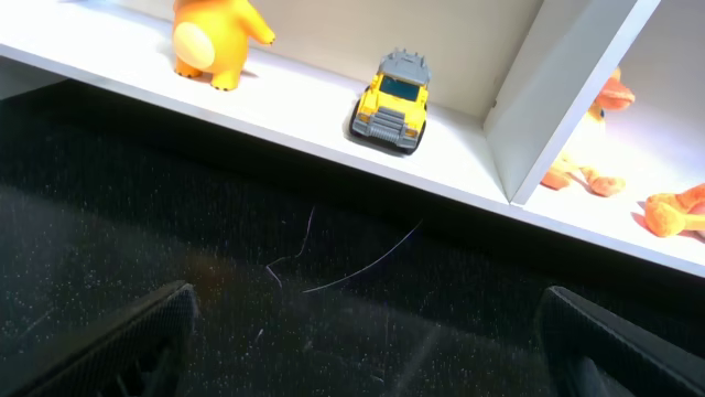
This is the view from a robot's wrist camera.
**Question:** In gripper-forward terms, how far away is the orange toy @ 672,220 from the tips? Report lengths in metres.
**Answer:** 0.219 m

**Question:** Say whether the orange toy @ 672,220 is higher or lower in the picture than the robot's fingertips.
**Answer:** higher

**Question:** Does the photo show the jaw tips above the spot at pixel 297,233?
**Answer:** no

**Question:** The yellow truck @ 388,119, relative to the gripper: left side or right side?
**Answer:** right

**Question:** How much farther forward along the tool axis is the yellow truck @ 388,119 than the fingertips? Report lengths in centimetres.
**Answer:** 22.2 cm

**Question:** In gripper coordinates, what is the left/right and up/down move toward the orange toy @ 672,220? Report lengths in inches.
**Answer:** right 10.8 in and down 3.2 in

